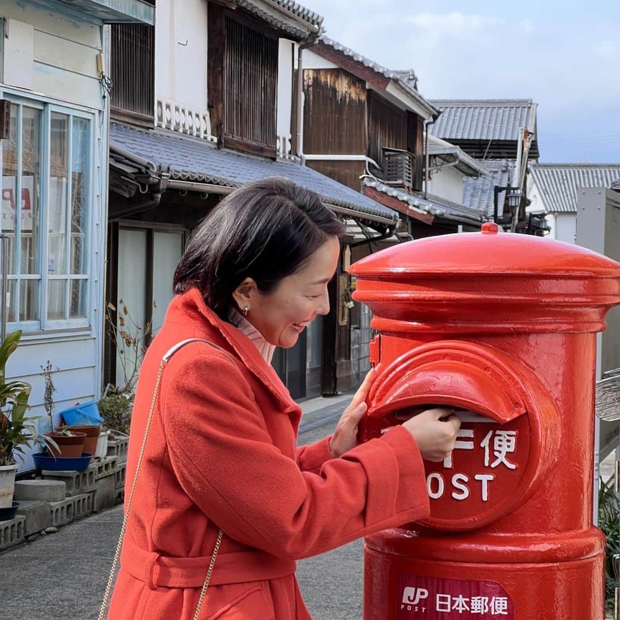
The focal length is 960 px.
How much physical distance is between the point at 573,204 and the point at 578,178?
4.86ft

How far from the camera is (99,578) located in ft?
17.9

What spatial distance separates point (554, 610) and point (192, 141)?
984cm

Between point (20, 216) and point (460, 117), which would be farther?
point (460, 117)

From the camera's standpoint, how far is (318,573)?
576 cm

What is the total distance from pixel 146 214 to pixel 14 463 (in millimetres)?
4021

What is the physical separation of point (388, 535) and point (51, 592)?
3.52 metres

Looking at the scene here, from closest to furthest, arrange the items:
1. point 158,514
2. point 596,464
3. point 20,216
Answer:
point 158,514 < point 596,464 < point 20,216

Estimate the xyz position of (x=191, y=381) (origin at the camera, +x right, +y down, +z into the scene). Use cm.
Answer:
(-22, 13, 180)

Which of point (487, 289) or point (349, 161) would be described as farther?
point (349, 161)

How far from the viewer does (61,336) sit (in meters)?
7.47

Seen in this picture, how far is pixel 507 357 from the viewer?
209 centimetres

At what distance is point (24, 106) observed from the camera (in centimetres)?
705

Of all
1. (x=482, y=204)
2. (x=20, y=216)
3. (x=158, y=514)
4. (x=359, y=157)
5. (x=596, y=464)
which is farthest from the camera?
(x=482, y=204)

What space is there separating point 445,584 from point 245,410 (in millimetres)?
651

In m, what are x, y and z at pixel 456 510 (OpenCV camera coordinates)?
(0.32, 0.43, 2.08)

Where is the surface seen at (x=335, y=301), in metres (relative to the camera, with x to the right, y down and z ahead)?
(0.41, -0.13, 15.46)

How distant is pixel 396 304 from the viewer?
7.11ft

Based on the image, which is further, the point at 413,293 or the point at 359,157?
the point at 359,157

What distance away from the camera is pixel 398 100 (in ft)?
64.2

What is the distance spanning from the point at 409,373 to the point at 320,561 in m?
4.23

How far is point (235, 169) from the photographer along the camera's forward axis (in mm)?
10695

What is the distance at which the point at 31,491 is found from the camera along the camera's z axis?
6.46 m
